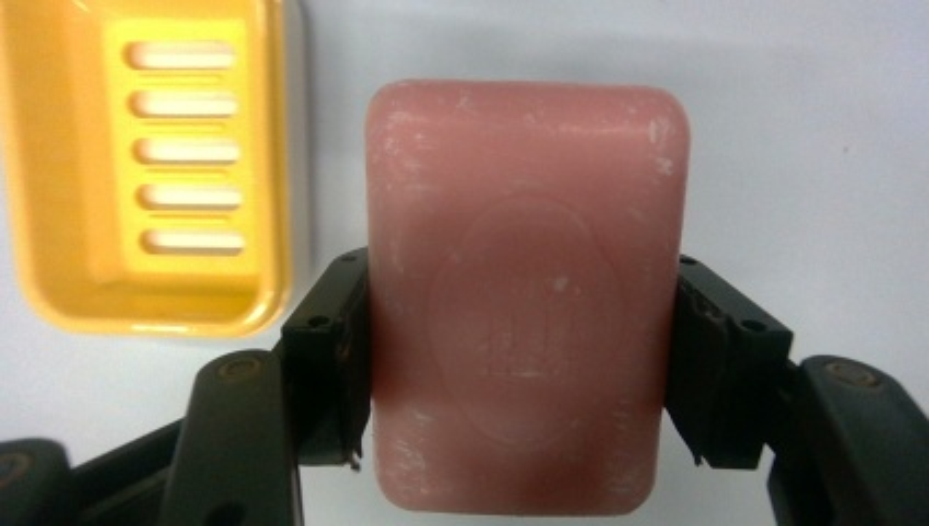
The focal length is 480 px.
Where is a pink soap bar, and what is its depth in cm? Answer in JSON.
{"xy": [526, 296], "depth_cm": 6.8}
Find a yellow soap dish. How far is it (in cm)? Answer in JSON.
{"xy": [66, 165], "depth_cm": 17.0}
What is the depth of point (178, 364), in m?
0.20
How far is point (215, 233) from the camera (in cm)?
18.3
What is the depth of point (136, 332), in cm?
16.5
